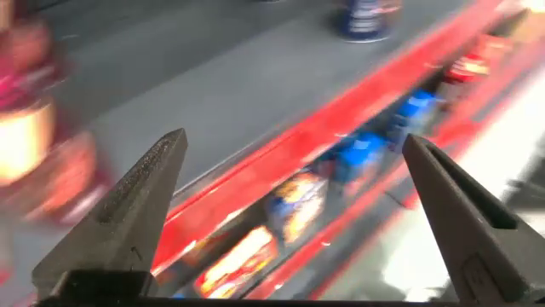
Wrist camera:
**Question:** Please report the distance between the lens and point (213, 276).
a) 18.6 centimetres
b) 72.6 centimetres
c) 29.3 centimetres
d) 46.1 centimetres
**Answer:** d) 46.1 centimetres

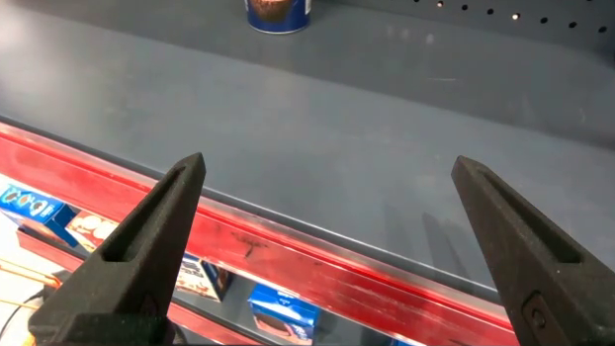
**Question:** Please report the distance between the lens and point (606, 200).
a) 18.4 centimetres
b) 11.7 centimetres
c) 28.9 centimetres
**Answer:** a) 18.4 centimetres

